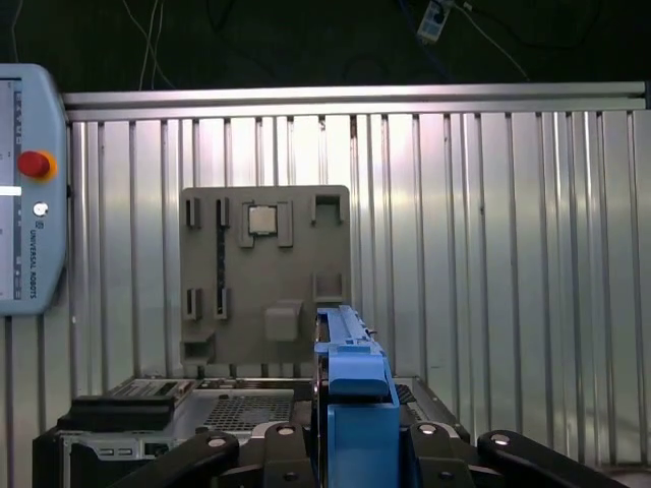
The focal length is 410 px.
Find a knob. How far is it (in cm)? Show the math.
Position in the image: (33, 163)
Opposite edges: (34, 151), (34, 177)
Span in the image = 177 − 151 = 26 px
Physical span ≈ 2.9 cm
Depth = focal length × physical span ÷ span in the image = 410 × 2.9 ÷ 26 = 45.7 cm
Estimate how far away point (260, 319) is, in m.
0.50
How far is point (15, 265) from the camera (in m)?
0.47
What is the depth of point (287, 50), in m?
1.34
